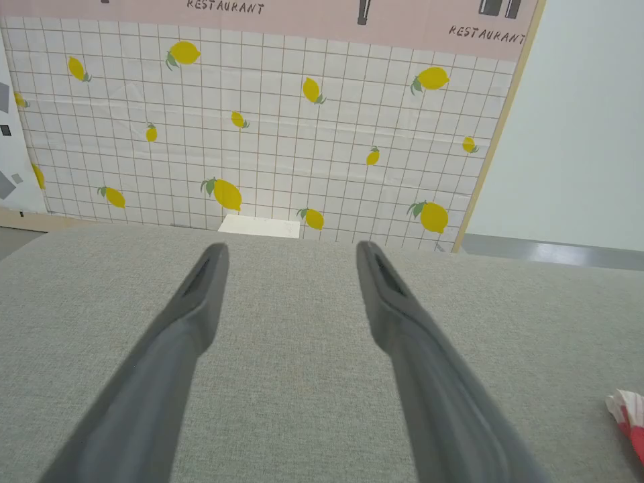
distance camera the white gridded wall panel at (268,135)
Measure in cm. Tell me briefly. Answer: Close to 82.2 centimetres.
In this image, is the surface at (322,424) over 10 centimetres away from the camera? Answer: yes
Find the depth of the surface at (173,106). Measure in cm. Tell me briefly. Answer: Depth: 77.1 centimetres.
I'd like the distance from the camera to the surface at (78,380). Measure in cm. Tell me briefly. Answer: Its depth is about 20.8 centimetres.
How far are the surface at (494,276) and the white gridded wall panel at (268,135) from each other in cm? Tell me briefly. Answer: Best guess: 61.7 centimetres.
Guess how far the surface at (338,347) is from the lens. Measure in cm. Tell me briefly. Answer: It's roughly 27.0 centimetres from the lens.
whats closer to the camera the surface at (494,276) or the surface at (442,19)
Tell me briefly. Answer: the surface at (494,276)
